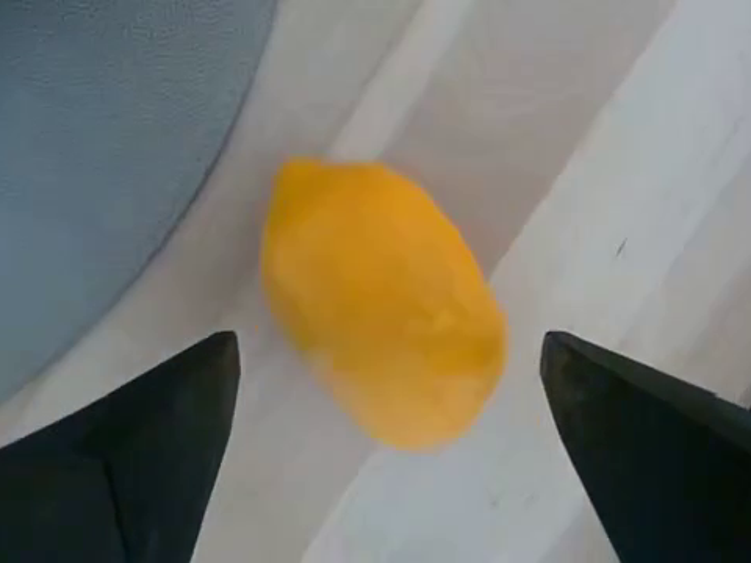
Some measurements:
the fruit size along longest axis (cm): 7.4
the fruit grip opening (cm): 4.5
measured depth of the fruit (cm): 11.0
